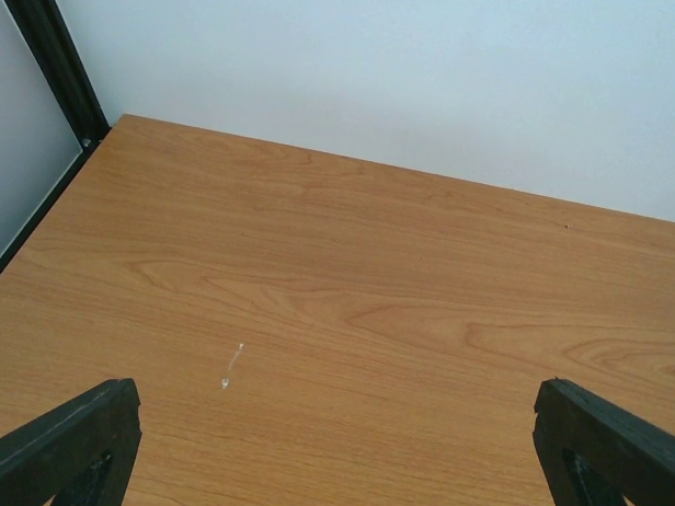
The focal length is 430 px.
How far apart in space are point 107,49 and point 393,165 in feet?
1.09

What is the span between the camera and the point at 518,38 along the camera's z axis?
36.3cm

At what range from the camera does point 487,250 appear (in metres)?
0.44

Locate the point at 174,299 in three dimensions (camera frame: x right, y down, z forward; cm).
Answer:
(-14.4, 4.1, 37.6)

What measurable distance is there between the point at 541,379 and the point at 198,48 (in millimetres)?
448

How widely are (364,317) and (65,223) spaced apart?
0.30m

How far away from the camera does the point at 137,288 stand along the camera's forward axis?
0.38 meters

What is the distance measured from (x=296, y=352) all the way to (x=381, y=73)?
0.27m

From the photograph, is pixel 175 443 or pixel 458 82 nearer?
pixel 175 443

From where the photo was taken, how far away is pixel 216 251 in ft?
1.34

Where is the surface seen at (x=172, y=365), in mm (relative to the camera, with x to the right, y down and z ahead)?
(-133, 91, 343)

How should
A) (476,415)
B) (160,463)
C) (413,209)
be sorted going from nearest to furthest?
(160,463), (476,415), (413,209)

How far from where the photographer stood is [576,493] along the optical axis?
8.0 centimetres

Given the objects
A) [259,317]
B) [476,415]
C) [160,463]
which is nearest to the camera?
[160,463]

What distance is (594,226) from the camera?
18.85 inches

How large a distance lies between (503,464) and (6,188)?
20.83 inches

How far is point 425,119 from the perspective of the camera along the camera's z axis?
44.6 centimetres

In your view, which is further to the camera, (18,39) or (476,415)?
(18,39)

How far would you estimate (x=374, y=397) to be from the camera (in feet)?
1.13

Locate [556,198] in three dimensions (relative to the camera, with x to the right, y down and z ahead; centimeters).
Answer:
(25.5, -6.3, 49.8)

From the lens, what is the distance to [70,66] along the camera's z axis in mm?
447

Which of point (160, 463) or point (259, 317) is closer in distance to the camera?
point (160, 463)

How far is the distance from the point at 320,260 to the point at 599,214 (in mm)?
331
